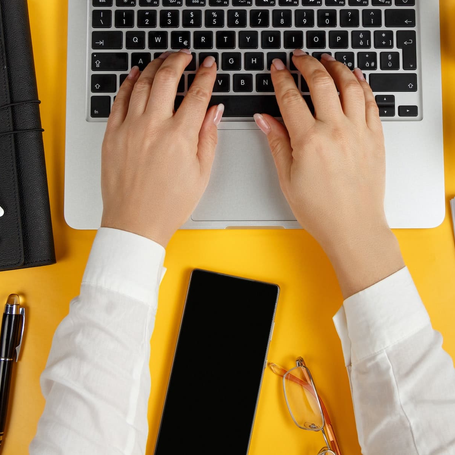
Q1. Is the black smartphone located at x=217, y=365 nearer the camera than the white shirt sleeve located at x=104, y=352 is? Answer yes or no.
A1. No

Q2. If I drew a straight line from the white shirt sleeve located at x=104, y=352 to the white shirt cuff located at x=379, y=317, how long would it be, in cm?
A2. 20.1 cm

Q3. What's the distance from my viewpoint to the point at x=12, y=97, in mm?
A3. 470 mm

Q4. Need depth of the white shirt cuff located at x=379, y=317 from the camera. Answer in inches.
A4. 16.2 in

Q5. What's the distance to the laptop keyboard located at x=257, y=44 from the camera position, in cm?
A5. 47.0 cm

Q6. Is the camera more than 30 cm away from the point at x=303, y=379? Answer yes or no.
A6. Yes

